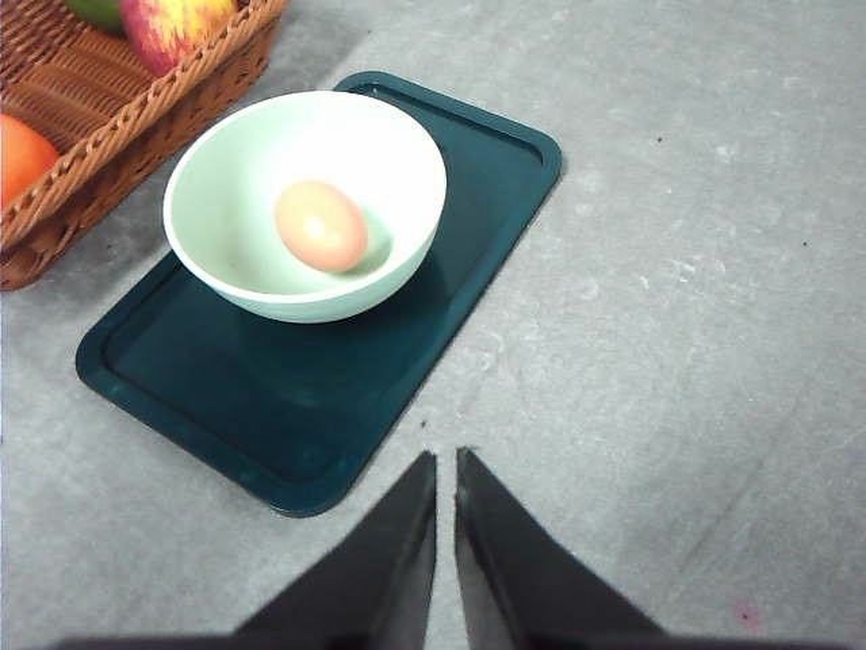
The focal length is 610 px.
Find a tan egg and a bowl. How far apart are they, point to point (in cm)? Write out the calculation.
Tan egg: pixel (321, 225), depth ≈ 30.7 cm
Bowl: pixel (223, 203), depth ≈ 31.8 cm
Offset across the image ≈ 5.4 cm
Depth offset = 31.8 − 30.7 = 1.1 cm
Total distance = √(offset across the image² + depth offset²) = √(5.4² + 1.1²) = 5.5 cm
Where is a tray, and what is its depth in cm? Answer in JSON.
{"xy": [338, 393], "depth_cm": 30.3}
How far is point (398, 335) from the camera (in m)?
0.32
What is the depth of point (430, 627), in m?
0.25
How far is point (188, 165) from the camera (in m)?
0.30
